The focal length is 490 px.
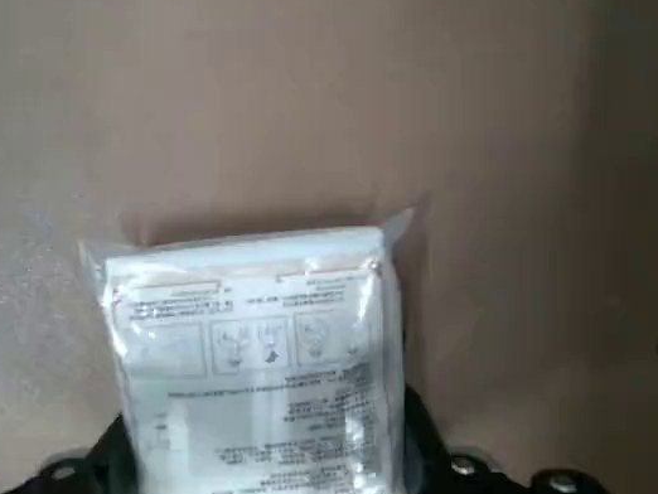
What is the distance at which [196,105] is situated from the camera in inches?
4.92

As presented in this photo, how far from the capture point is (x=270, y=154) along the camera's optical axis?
0.129 metres

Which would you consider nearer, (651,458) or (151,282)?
(151,282)

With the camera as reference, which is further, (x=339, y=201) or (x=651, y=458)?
(x=651, y=458)

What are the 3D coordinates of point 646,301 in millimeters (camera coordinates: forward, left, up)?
(142, -90, -15)

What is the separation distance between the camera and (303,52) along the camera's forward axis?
0.404ft

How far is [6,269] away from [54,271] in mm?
14

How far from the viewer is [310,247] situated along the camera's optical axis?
0.369ft

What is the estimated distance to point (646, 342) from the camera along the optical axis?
145mm

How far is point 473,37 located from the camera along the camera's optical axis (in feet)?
0.407

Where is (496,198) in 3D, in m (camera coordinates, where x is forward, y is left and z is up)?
(0.134, -0.045, 0.013)

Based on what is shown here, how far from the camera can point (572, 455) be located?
15.3 cm

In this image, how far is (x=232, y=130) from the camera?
0.416 feet

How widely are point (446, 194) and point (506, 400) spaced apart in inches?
2.55

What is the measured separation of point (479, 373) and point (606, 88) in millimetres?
85

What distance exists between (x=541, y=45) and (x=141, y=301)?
11.7cm
